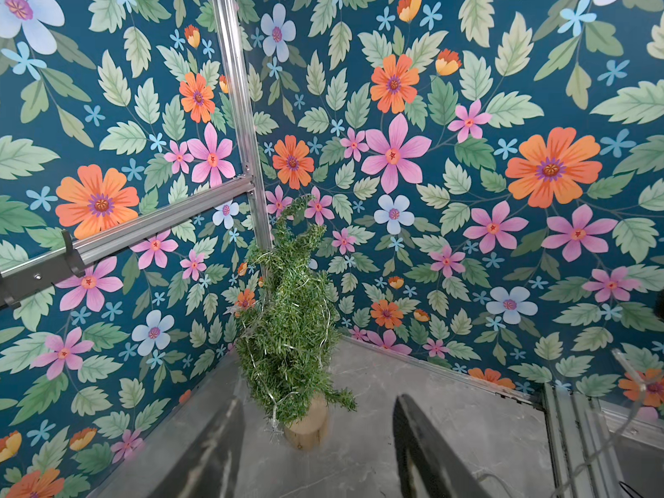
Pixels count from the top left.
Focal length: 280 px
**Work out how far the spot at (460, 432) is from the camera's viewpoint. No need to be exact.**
57 centimetres

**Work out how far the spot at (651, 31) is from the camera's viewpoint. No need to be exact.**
37 centimetres

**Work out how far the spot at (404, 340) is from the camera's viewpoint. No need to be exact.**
77 centimetres

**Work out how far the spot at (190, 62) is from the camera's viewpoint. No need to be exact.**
54 centimetres

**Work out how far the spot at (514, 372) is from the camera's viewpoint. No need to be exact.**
66 centimetres

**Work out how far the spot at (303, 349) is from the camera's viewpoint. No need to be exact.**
39 centimetres

